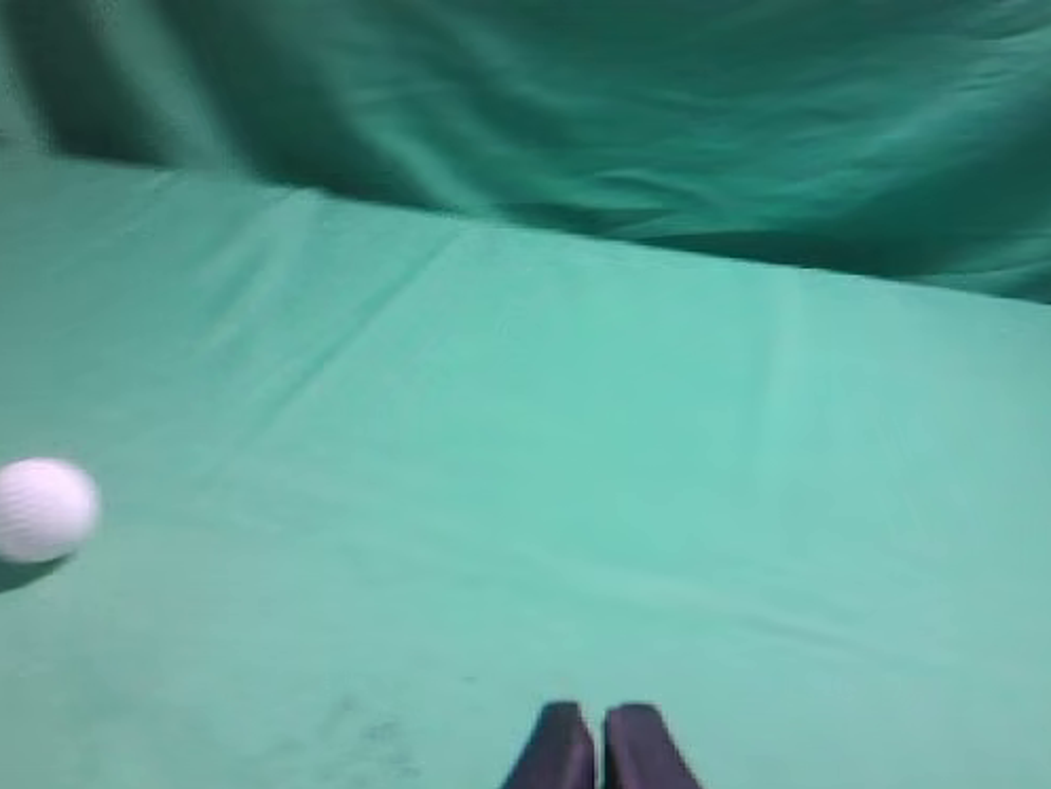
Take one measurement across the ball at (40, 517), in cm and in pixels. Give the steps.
Physical span ≈ 3.9 cm
Endpoints: (40, 460), (40, 561)
Span in the image = 561 - 460 = 101 px
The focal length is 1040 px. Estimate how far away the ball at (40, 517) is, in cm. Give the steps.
Distance from the camera = focal length * physical span / span in the image = 1040 * 3.9 / 101 = 40.2 cm
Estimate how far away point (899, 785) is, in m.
0.342
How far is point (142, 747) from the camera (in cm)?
34.4
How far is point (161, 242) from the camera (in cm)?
68.9
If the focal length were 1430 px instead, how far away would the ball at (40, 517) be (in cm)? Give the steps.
Distance from the camera = focal length * physical span / span in the image = 1430 * 3.9 / 101 = 55.2 cm
